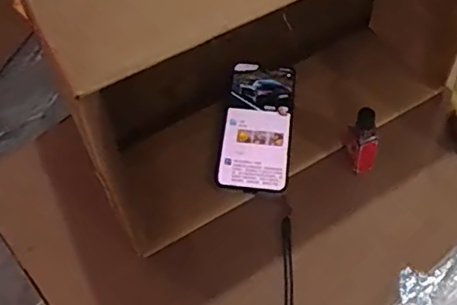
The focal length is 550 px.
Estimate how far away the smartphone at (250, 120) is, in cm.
60.6
